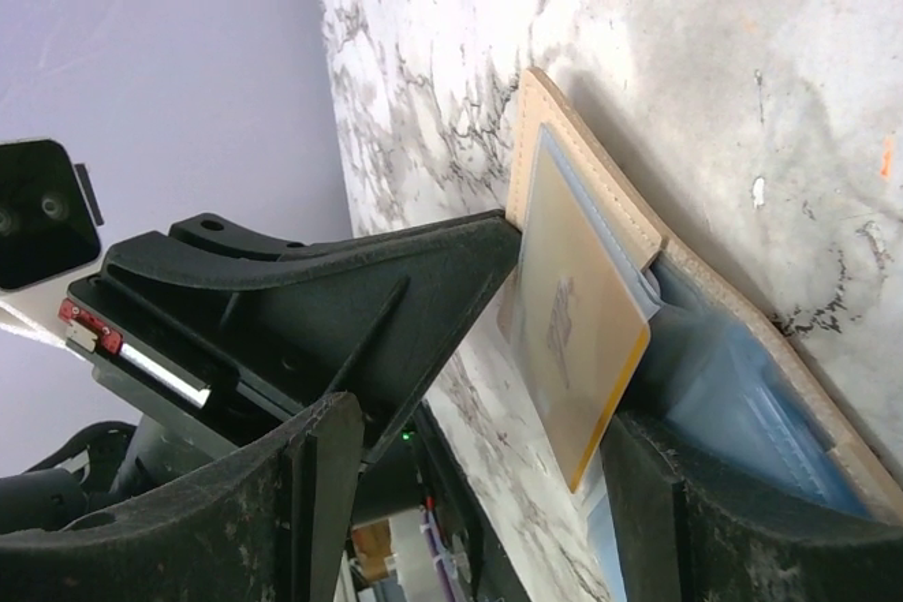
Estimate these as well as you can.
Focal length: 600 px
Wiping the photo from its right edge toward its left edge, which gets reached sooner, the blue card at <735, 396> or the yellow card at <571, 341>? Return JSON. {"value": "the blue card"}
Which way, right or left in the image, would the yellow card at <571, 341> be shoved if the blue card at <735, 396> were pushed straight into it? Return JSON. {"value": "left"}
